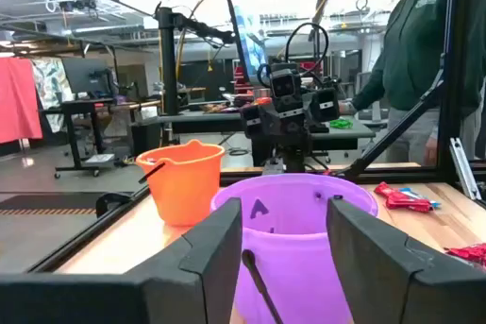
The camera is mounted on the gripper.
end-effector offset to the thin black handle at <258, 276>	Left: 0 inches, down: 5 inches and forward: 5 inches.
the purple bucket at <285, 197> ahead of fingertips along the approach axis	11 inches.
